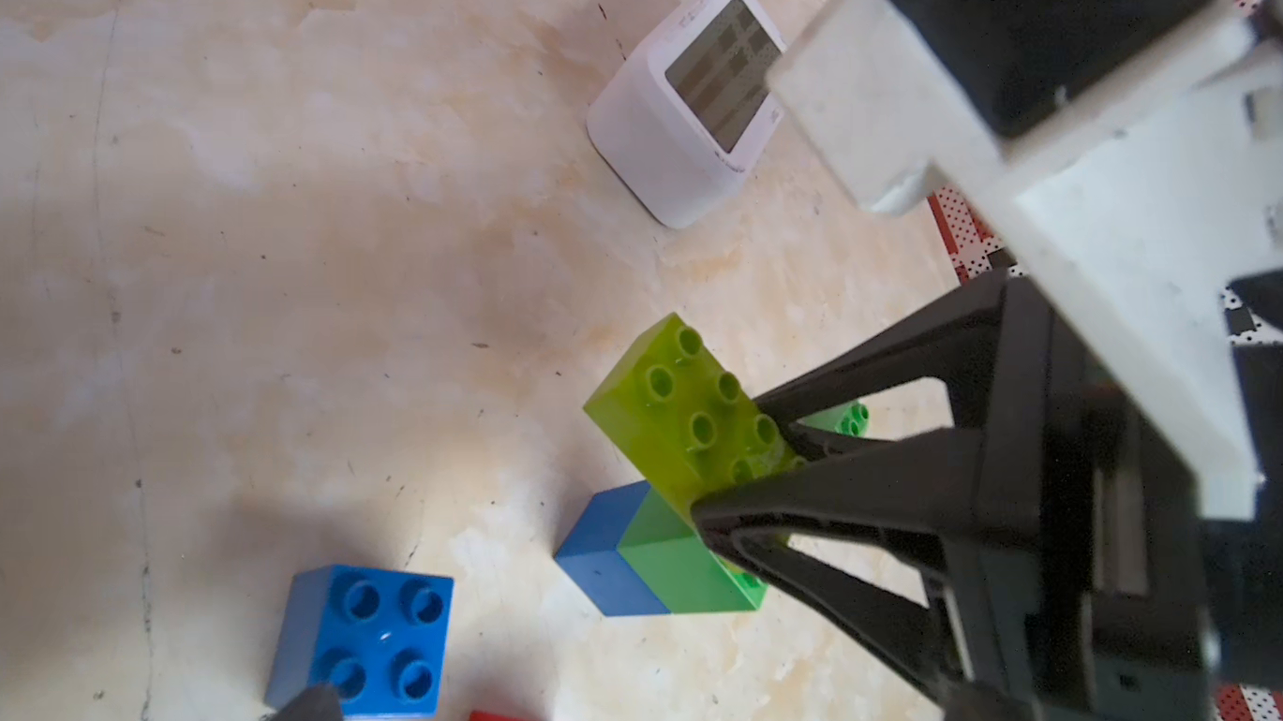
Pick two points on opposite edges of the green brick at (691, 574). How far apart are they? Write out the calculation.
Physical span ≈ 4.0 cm
Edge pixels: (631, 522), (733, 611)
Span in pixels = √((733 − 631)² + (611 − 522)²) = 135 px
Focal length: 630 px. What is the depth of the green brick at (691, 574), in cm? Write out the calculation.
Distance from the camera = focal length × physical span / span in pixels = 630 × 4.0 / 135 = 18.7 cm
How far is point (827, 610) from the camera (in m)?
0.15
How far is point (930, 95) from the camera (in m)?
0.09
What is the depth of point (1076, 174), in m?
0.09
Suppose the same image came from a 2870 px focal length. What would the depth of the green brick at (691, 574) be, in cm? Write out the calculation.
Distance from the camera = focal length × physical span / span in pixels = 2870 × 4.0 / 135 = 85.0 cm
